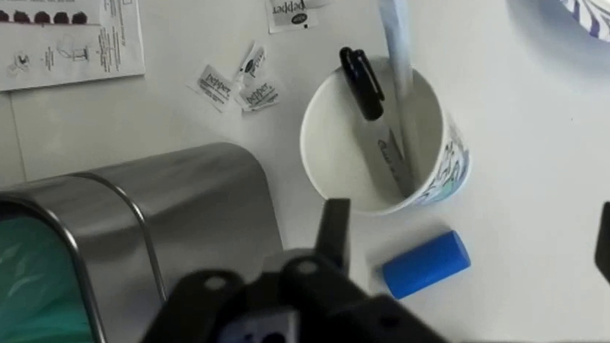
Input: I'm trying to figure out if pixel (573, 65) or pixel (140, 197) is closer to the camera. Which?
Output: pixel (140, 197)
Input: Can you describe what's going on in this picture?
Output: A camera looks down at a white surface with a white cup lying or standing on it, holding a marker and a pale stick-like item. Small pepper packets, a printed sheet, a blue cylinder and a shiny silver container are around it. Dark, blurry gripper parts show at the bottom edge.
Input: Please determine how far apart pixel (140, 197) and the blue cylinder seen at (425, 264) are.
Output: about 0.204 meters
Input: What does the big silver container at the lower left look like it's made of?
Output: It looks like it's made of shiny metal, possibly stainless steel.
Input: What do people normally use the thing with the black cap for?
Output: Writing or marking things
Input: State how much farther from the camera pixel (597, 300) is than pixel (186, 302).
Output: about 0.268 meters
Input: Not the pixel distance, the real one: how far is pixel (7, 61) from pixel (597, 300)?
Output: about 0.508 meters
